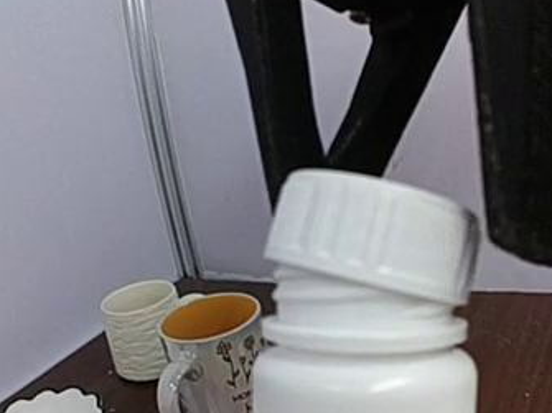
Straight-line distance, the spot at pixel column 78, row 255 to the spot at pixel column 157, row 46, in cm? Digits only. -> 35
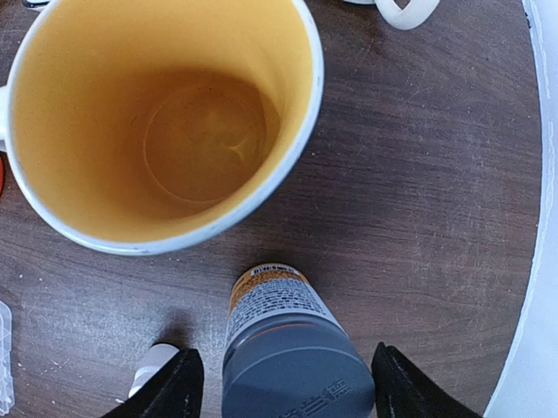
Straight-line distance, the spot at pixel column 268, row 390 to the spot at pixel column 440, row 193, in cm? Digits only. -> 18
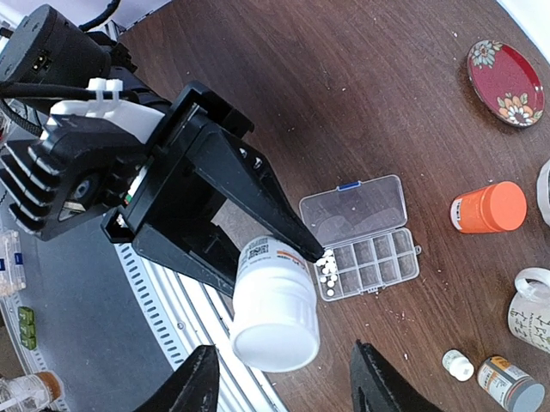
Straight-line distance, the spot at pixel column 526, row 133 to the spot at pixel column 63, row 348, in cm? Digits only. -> 90
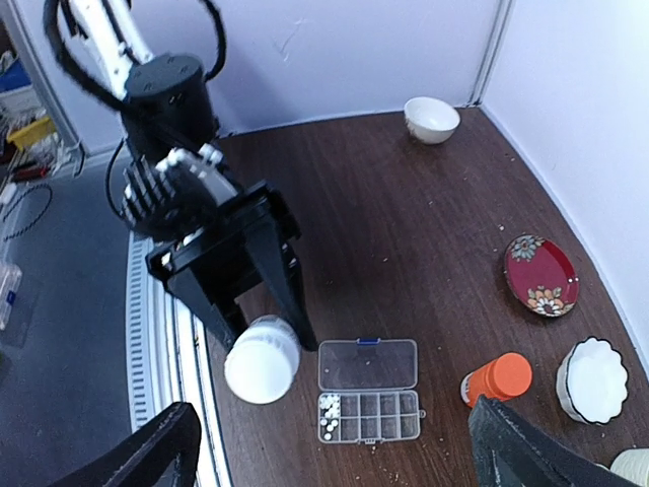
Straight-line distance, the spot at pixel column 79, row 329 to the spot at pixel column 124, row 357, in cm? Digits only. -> 11
